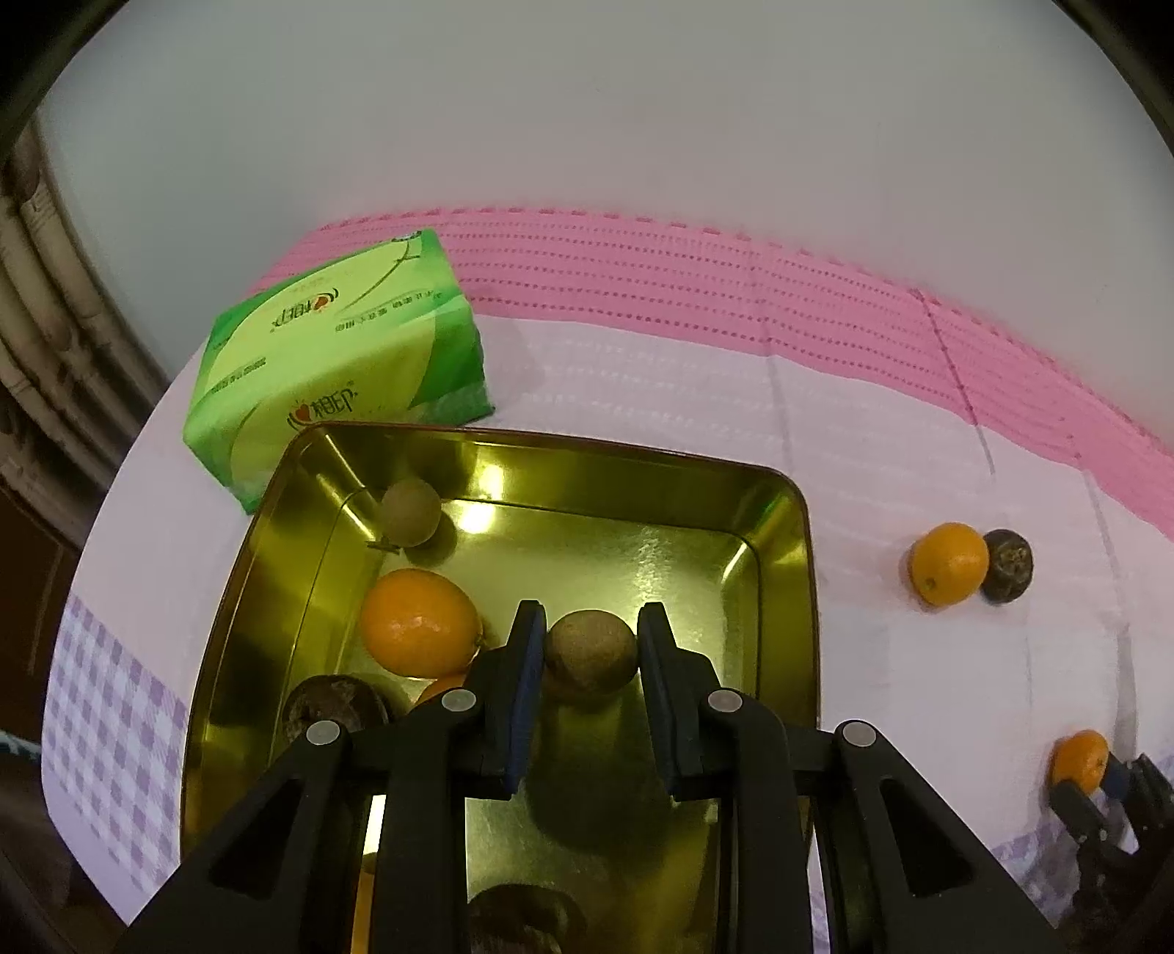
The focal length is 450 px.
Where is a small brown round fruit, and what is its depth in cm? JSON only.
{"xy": [409, 505], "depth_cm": 15.7}
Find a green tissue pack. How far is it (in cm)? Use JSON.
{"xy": [373, 336], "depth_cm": 14.7}
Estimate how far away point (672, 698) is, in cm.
7.9
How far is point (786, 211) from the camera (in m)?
0.270
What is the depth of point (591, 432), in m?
0.198
